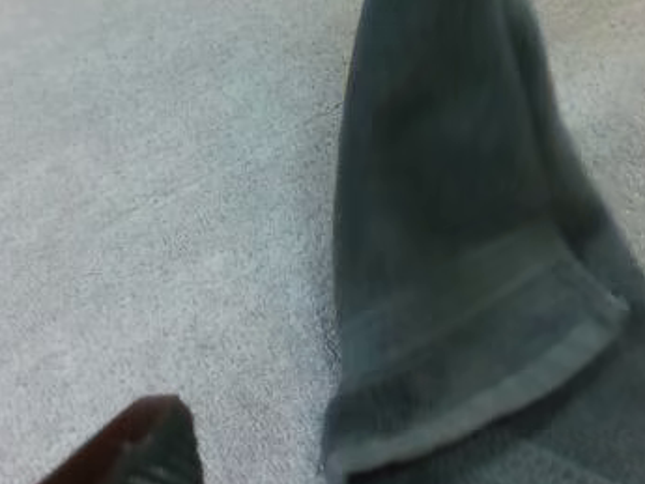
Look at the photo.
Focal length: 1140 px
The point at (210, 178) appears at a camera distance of 20.8 inches.
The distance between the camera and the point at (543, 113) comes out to 21.4 inches.
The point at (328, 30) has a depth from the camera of 23.1 inches.
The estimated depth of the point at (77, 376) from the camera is 18.4 inches.
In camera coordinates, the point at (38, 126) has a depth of 21.6 inches.
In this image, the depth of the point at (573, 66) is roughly 22.4 inches.
